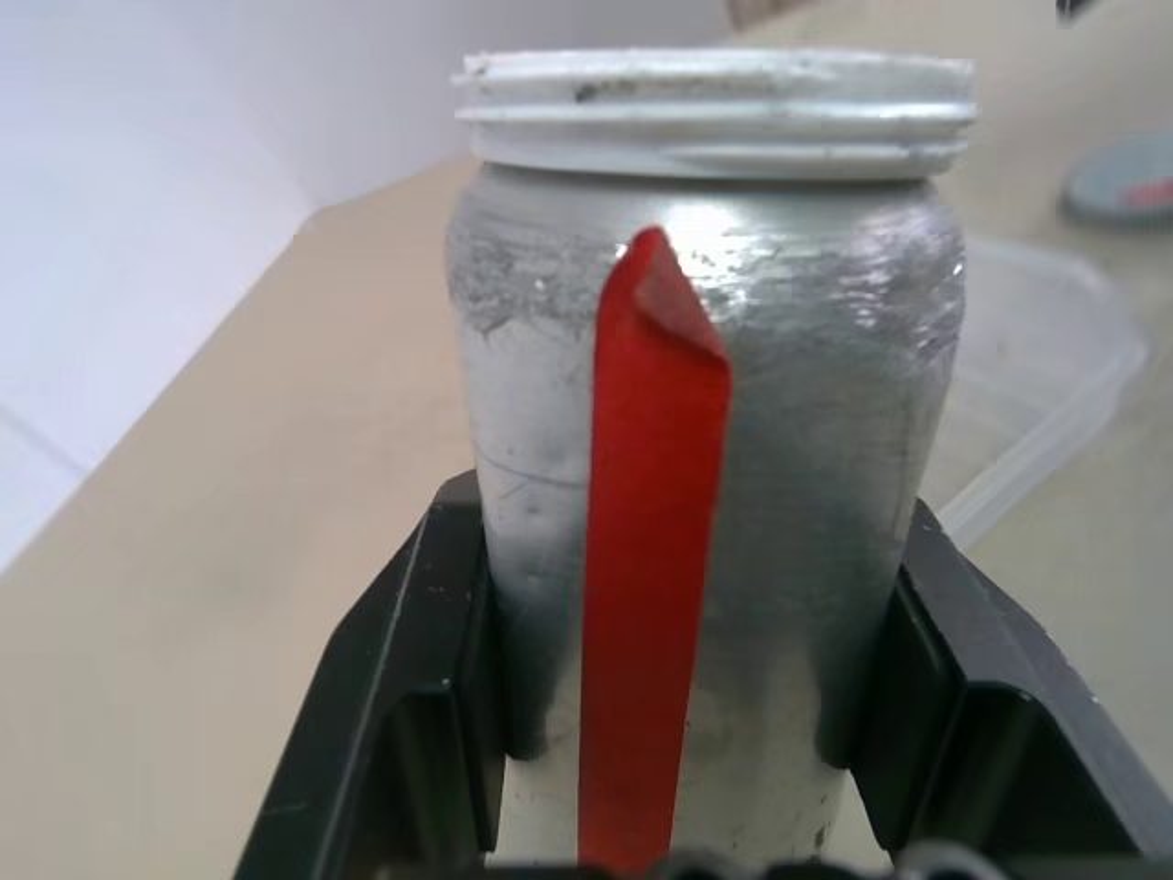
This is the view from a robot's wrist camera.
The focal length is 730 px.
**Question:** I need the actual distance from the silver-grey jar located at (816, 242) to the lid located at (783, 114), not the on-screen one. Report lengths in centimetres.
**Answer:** 1.0 cm

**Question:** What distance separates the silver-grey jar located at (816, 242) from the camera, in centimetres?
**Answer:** 5.5 cm

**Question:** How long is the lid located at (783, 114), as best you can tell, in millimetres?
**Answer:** 41 mm

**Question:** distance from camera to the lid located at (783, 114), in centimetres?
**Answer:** 5.2 cm

